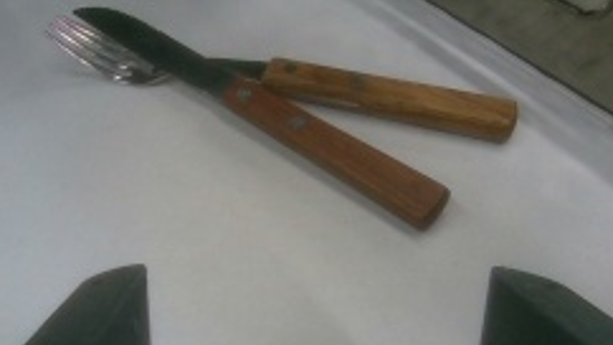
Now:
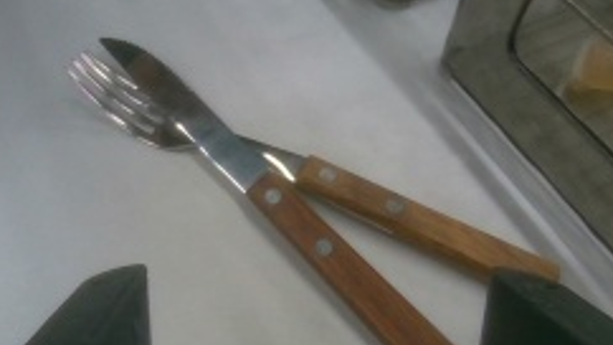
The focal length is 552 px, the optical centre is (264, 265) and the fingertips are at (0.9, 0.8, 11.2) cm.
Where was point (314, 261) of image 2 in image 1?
[288, 136]
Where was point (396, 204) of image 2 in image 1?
[356, 80]
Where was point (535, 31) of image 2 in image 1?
out of view
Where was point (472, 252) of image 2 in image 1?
[431, 103]
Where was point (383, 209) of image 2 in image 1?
[345, 86]
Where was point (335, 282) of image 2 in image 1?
[311, 149]
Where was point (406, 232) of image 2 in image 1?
[369, 100]
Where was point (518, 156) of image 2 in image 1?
[464, 30]
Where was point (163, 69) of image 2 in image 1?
[132, 21]
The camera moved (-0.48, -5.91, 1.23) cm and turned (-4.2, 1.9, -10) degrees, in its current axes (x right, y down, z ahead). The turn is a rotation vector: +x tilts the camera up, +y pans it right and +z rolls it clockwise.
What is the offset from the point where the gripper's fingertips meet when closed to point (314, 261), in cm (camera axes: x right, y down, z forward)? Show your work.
In image 1: (288, 136)
Lens distortion: small
Without the rotation = (288, 136) rotated by (4.2, -1.9, 10) degrees = (296, 98)
Shift in y = 98 - 261 = -163 px
Pixels from centre = 98 - 265 = -167 px
Depth = (focal length * move down - pixels from centre * move ahead) / shift = (552 * (-5.91) - (-167) * 1.23) / (-163) = (-3262.32 - (-205.41)) / (-163) = -3056.91 / (-163) = 18.8 cm
Right of the camera = (x - centre x) * depth / focal length = (314 - 264) * 18.8 / 552 = 1.7 cm
Down from the camera = (y - centre y) * depth / focal length = (261 - 265) * 18.8 / 552 = -0.1 cm
From the fingertips = (right, down, depth) - fingertips = (1.7, -0.1, 18.8) - (0.9, 0.8, 11.2) = (0.8, -0.9, 7.6) cm
Between the fingers? no
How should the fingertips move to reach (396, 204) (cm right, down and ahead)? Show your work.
In image 1: (356, 80)
Lens distortion: small
Without the rotation = (356, 80) rotated by (4.2, -1.9, 10) degrees = (374, 53)
Shift in y = 53 - 204 = -151 px
Pixels from centre = 53 - 265 = -212 px
Depth = (focal length * move down - pixels from centre * move ahead) / shift = (552 * (-5.91) - (-212) * 1.23) / (-151) = (-3262.32 - (-260.76)) / (-151) = -3001.56 / (-151) = 19.9 cm
Right of the camera = (x - centre x) * depth / focal length = (396 - 264) * 19.9 / 552 = 4.8 cm
Down from the camera = (y - centre y) * depth / focal length = (204 - 265) * 19.9 / 552 = -2.2 cm
From the fingertips = (right, down, depth) - fingertips = (4.8, -2.2, 19.9) - (0.9, 0.8, 11.2) = (3.9, -3.0, 8.7) cm
Between the fingers? no
